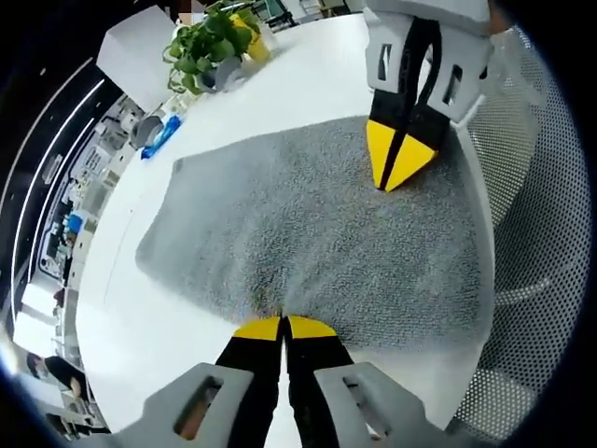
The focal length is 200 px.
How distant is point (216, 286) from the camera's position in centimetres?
15.2

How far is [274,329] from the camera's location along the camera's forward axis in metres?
0.090

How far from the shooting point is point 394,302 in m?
0.099

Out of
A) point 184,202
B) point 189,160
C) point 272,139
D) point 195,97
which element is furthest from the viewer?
point 195,97

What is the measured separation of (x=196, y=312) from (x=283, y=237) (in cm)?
10.8

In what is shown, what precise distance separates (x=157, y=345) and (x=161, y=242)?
133mm

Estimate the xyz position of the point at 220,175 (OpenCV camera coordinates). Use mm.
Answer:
(-82, -60, 214)

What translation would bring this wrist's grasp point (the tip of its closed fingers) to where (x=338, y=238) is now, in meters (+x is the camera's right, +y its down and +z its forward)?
(0.034, -0.043, 0.006)

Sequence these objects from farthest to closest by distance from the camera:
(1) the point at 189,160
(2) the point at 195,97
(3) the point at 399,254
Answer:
(2) the point at 195,97 → (1) the point at 189,160 → (3) the point at 399,254

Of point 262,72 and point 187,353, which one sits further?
point 262,72

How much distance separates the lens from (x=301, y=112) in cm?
22.5

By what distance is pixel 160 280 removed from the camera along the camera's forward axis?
0.634 feet

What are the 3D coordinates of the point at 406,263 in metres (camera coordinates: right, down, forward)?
(0.071, 0.023, 0.106)

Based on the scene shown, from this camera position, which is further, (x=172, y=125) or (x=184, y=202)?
(x=172, y=125)

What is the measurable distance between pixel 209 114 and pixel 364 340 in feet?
1.641

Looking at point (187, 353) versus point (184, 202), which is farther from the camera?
point (184, 202)

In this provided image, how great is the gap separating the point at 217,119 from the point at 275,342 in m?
0.402

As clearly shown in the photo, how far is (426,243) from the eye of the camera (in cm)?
10.5

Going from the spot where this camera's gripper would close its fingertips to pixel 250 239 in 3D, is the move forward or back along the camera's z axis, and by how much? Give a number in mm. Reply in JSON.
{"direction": "forward", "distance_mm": 33}

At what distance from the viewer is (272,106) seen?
26.4 centimetres

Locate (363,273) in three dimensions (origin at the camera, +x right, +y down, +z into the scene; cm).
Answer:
(4.5, 2.9, 11.4)

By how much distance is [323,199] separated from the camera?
14.8 centimetres

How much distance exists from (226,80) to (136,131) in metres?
0.368

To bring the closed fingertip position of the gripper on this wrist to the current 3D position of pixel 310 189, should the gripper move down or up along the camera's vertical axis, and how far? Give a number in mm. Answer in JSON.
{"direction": "up", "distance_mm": 81}

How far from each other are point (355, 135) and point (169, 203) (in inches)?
10.14

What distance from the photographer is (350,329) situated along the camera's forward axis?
0.336 ft

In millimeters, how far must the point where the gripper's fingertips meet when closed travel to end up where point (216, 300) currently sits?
64
